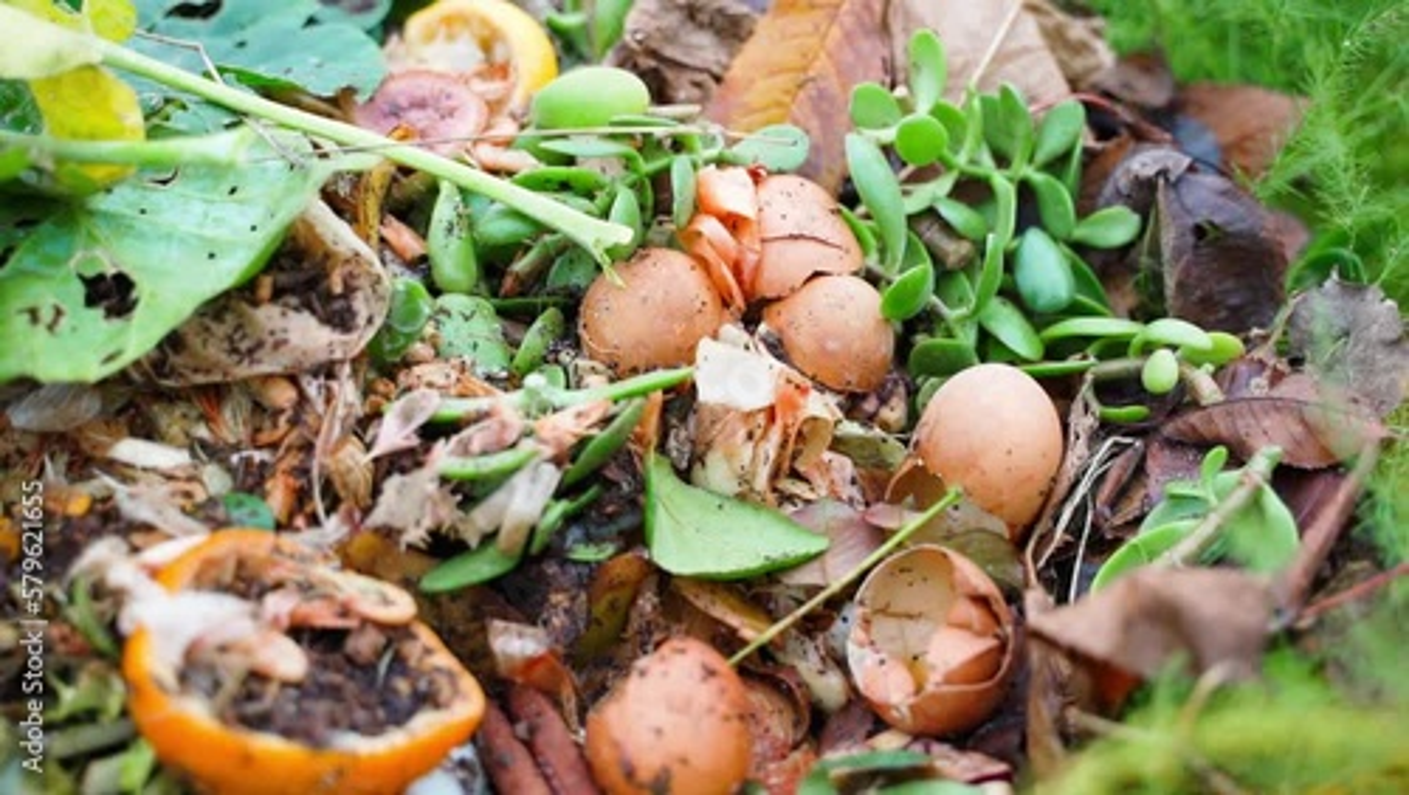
- How far is the dried brown leaf @ (1168,621) from where the picture was taken, in centimetres? Answer in JSON.
- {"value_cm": 56}
- Find the depth of the eggshell @ (993,441). Give it in centimetres. Answer in JSON.
- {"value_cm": 66}
- How far is the broken eggshell half @ (931,641) from me, looking through this camera, in centimetres? Answer in JSON.
- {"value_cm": 63}
- Taking depth into account, what's the distance between the twig @ (849,576) and the curled dry leaf @ (283,317), in centimetres? Answer in JSON.
- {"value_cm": 17}
